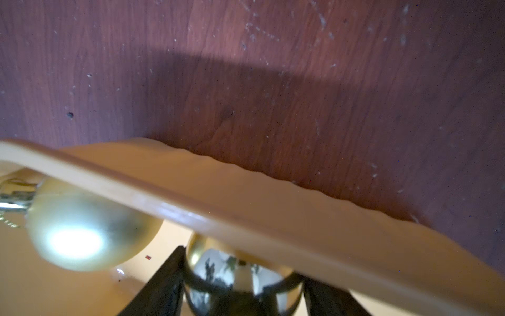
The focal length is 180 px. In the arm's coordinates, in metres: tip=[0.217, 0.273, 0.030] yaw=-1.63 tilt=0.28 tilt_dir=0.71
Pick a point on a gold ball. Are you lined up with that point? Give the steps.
Gold ball: at (81, 227)
Going straight down, the gripper lands at: (244, 256)
Gap right in the image ≈ -0.061 m
Gap up in the image ≈ 0.028 m
Image right, in the arm's axes = (cos(yaw), sin(yaw)) = (cos(-1.63), sin(-1.63)) = (-0.059, -0.998)
Image up, in the arm's axes = (-sin(yaw), cos(yaw)) = (0.998, -0.059)
Move = gap right × image right + gap up × image up = -0.061 × (-0.059, -0.998) + 0.028 × (0.998, -0.059) = (0.032, 0.059) m
New position = tip + move = (0.217, 0.273) + (0.032, 0.059) = (0.249, 0.332) m
Distance to move = √(0.032² + 0.059²) = 0.067 m
Lined up (within 0.02 m)? 0.067 ≥ 0.02, so no
